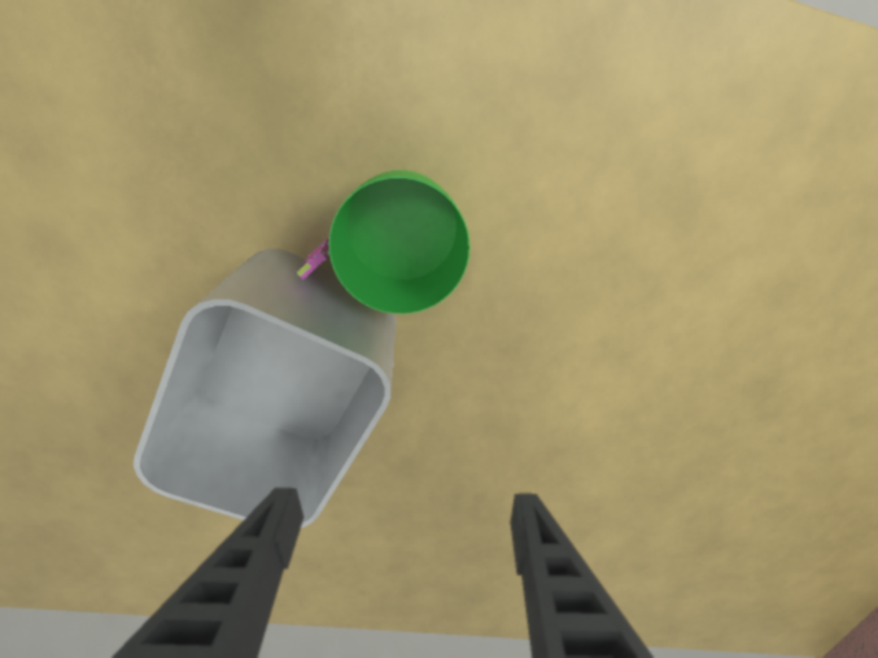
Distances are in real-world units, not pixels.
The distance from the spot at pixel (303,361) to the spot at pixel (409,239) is 17 cm.
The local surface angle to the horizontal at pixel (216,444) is 90 degrees.
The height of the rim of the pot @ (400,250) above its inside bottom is 7 cm.
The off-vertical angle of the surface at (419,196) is 90 degrees.
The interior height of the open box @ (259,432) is 12 cm.
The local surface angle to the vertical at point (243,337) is 90 degrees.
